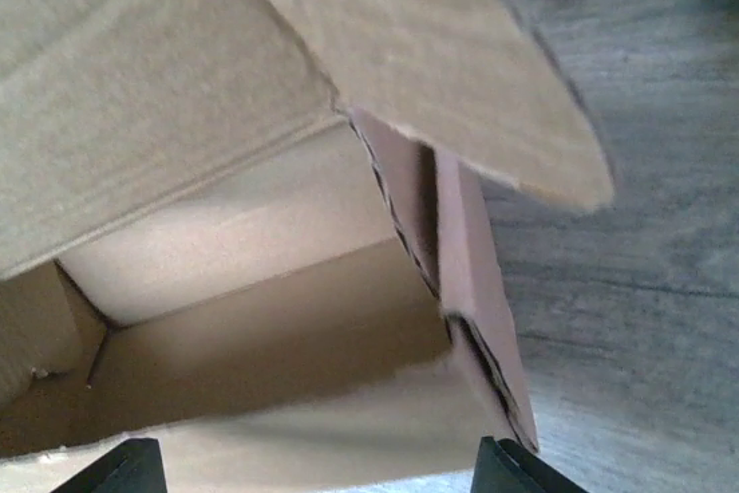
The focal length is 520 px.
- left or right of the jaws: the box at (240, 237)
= left
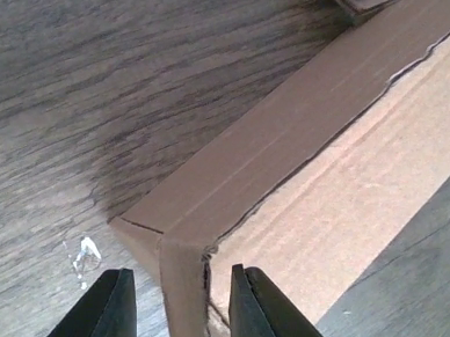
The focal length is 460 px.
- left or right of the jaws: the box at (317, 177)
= right
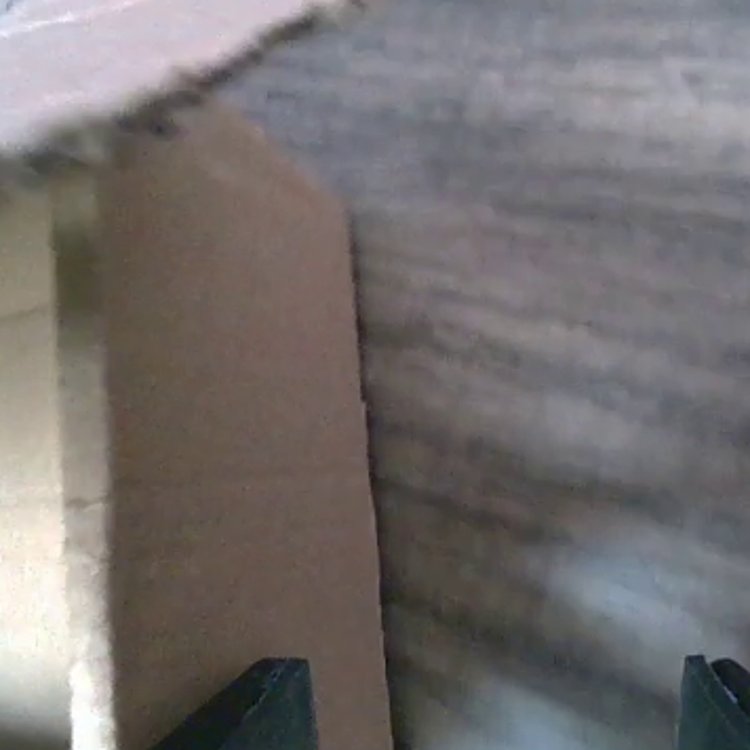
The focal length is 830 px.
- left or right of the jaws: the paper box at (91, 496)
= left
